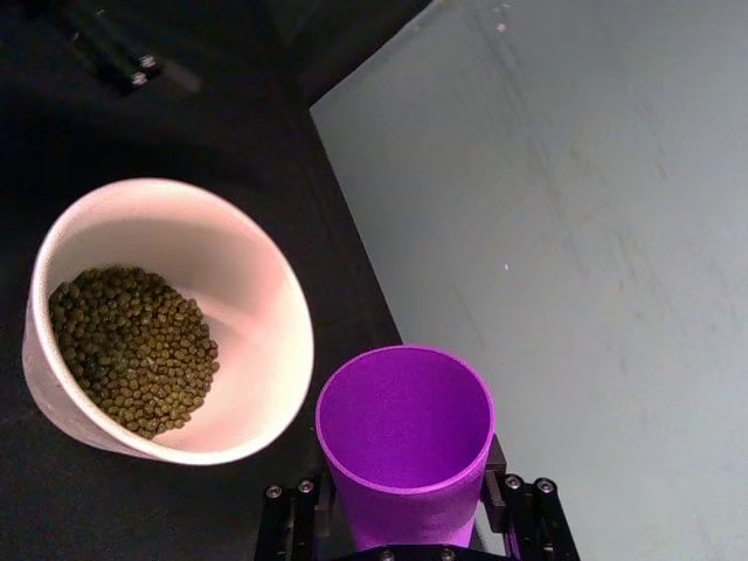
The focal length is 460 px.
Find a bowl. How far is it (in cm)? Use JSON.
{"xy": [167, 227], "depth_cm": 23.9}
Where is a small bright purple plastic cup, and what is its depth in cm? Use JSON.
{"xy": [403, 411], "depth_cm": 16.6}
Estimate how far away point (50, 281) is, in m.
0.20
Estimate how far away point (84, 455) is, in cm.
21.3
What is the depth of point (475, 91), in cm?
69.9
